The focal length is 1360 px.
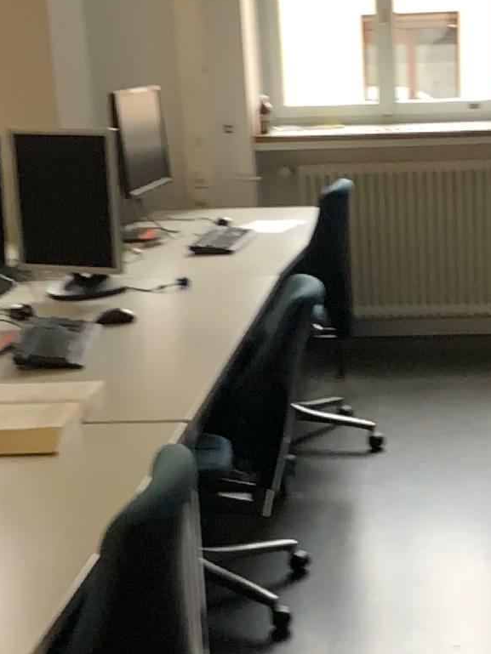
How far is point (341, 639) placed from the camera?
331cm

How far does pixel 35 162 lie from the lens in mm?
4043

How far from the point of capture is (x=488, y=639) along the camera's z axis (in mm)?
3258

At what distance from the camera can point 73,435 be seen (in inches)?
103

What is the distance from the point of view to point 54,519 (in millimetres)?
2191

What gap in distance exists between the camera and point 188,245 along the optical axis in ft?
16.1
